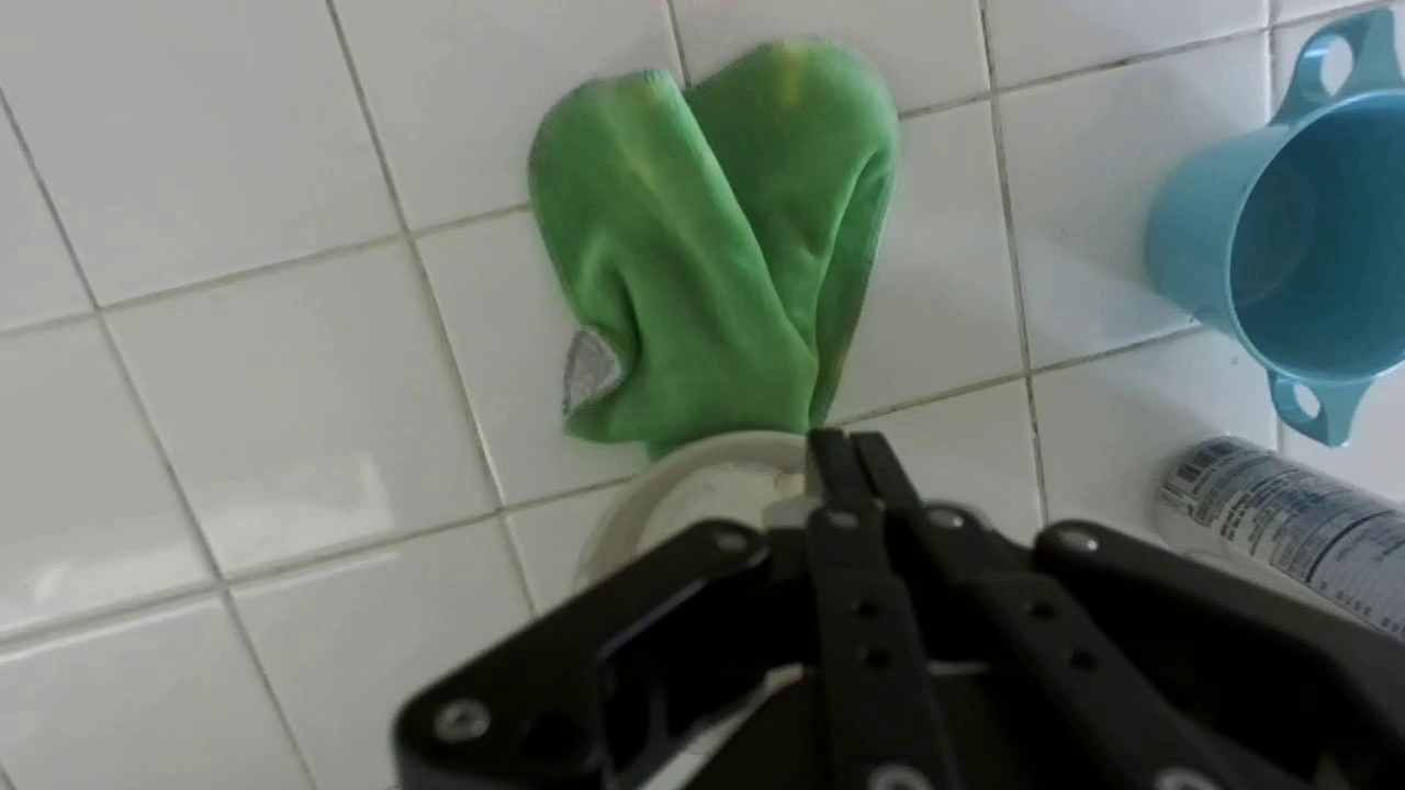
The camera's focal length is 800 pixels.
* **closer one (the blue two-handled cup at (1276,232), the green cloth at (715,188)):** The green cloth.
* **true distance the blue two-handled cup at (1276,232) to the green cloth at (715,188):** 0.233 m.
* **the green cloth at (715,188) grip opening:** 0.120 m.
